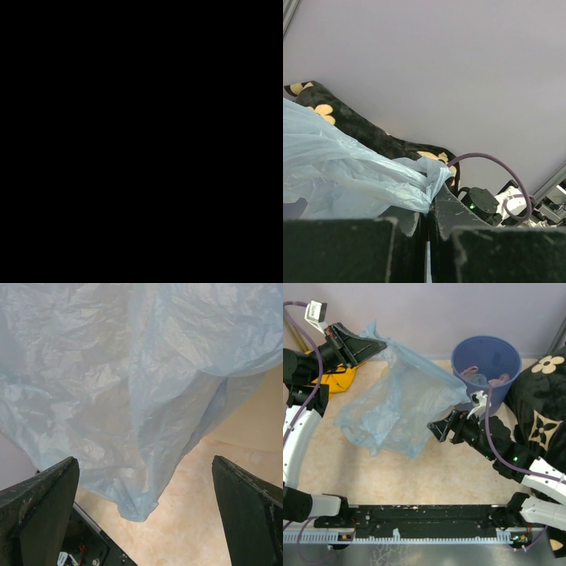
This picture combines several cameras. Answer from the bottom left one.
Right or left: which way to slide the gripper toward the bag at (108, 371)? left
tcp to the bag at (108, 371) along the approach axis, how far approximately 8.7 cm
